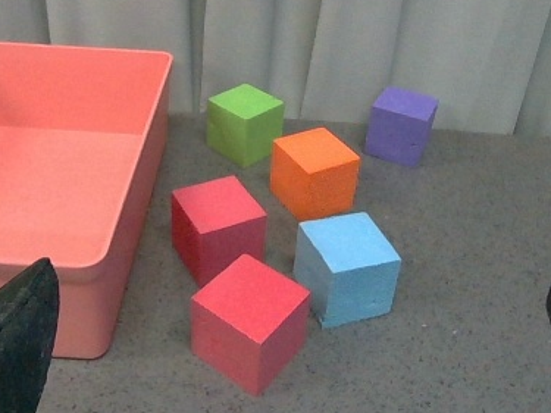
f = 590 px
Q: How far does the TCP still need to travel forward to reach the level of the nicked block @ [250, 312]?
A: approximately 21 centimetres
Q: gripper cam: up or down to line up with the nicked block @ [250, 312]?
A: down
